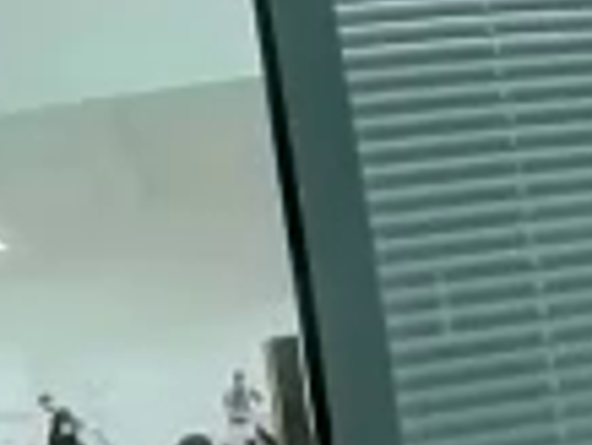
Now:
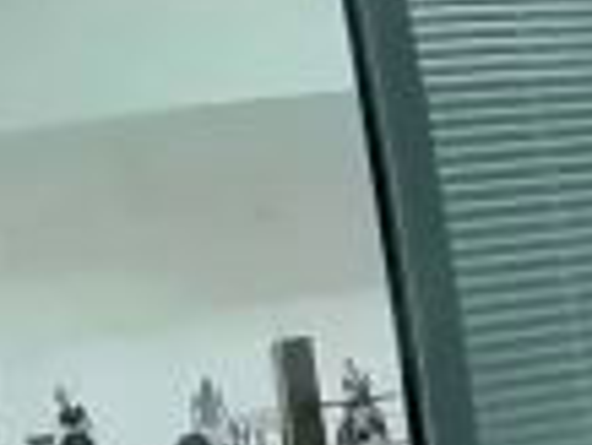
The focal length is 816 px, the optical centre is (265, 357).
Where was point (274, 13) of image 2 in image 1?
hidden
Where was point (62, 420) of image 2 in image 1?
[54, 424]
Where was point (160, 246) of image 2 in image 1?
[151, 240]
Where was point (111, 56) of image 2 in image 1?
[89, 37]
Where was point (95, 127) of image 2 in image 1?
[72, 113]
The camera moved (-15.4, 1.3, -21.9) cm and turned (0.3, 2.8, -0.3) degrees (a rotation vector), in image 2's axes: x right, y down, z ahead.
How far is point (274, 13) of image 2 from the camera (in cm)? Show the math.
In image 1: hidden, so can't triangulate
Estimated depth ≈ 270.3 cm
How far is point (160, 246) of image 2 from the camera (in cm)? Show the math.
In image 1: (151, 240)
Lens distortion: small
Without the rotation = (151, 240) rotated by (-0.3, -2.8, 0.3) degrees = (111, 243)
Disparity in x = 111 − 160 = -49 px
Pixels from centre = 111 − 265 = -154 px
Depth = (focal length × move right − pixels from centre × move ahead) / disparity = (816 × (-15.4) − (-154) × (-21.9)) / (-49) = (-12566.4 − 3372.6) / (-49) = -15939 / (-49) = 325.3 cm
